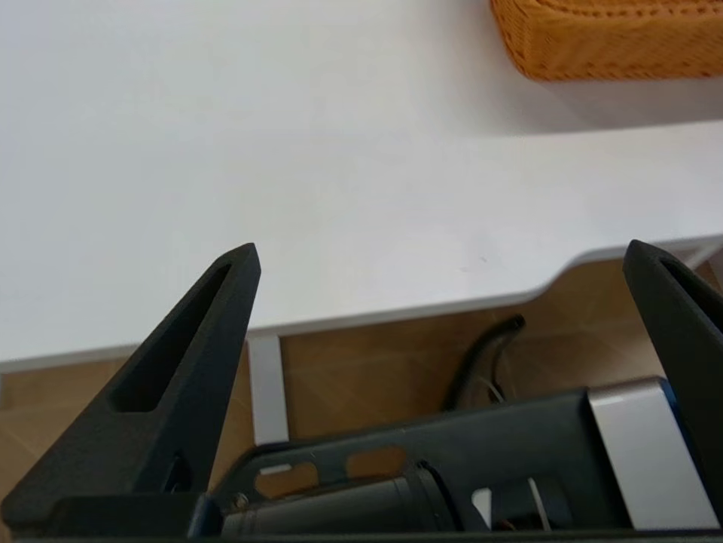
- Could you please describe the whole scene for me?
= The camera looks down past two dark gripper fingers at a white tabletop, with part of an orange-tan woven item at the top right. Below the table's edge there is a brown floor, along with a black piece of equipment that has a silver-grey panel and a black cable near it.
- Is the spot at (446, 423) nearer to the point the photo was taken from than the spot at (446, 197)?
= yes
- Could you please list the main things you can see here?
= Gripper fingers, white table, woven orange-tan item, black equipment, black cable, brown floor
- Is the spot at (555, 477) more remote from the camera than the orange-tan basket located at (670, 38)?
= no
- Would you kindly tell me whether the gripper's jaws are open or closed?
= They are open.
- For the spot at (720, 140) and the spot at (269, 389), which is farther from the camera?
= spot at (269, 389)
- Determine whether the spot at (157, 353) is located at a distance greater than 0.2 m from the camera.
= no
